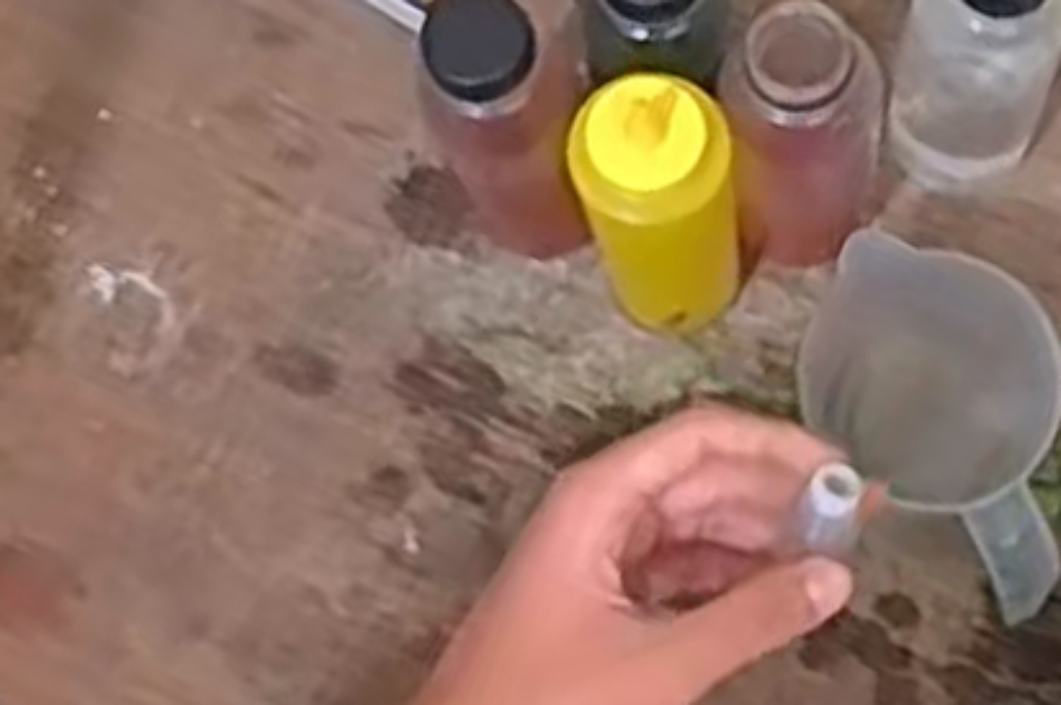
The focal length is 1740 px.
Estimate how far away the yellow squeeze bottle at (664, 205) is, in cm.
69.8
